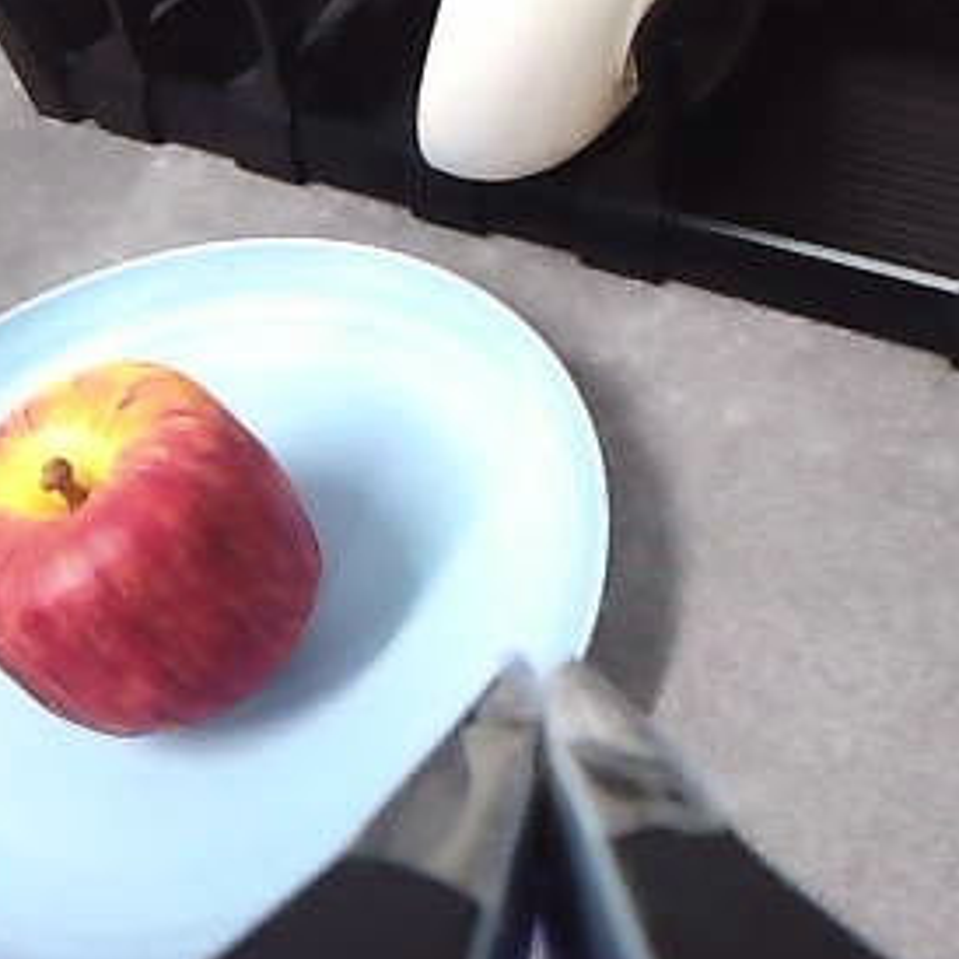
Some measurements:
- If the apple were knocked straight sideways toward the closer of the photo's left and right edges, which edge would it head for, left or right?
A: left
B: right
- A
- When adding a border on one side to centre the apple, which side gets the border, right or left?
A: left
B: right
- A
